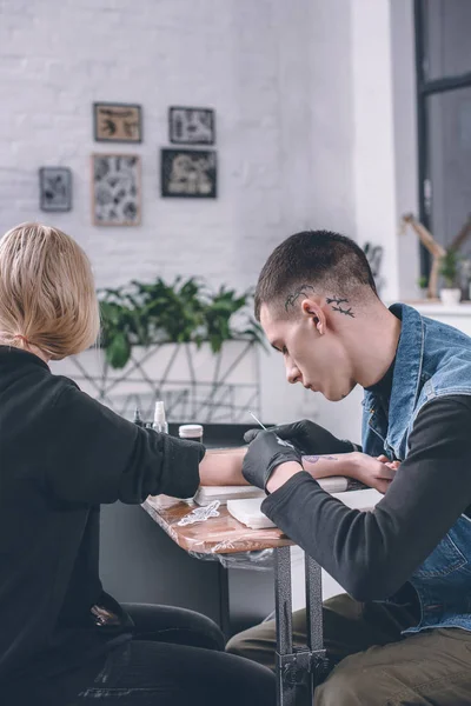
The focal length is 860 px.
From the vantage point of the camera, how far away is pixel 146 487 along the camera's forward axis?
3.90 ft

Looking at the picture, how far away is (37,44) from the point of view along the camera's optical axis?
4270 millimetres

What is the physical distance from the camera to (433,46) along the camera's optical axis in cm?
400

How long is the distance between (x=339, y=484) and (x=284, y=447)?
0.57 ft

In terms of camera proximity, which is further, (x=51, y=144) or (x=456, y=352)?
(x=51, y=144)

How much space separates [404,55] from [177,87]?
1194 millimetres

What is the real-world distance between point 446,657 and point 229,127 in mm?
3832

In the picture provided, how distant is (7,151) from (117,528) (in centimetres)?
277

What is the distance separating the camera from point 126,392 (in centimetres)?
400

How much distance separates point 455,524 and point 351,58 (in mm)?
3583

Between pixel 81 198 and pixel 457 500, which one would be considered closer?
pixel 457 500

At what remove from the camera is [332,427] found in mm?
4551

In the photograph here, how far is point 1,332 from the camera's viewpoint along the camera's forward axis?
1.19m

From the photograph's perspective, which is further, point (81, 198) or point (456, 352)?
point (81, 198)

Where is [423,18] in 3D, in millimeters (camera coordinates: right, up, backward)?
(888, 1584, -4051)

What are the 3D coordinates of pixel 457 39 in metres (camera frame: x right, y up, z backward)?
(1.00, 1.41, -3.86)

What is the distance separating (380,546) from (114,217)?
3559 mm

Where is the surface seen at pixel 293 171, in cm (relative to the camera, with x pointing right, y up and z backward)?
(32, 100, -470)

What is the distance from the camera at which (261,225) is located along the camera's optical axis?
15.4 ft

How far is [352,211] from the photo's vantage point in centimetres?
437

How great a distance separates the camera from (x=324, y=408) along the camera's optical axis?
4.58 metres
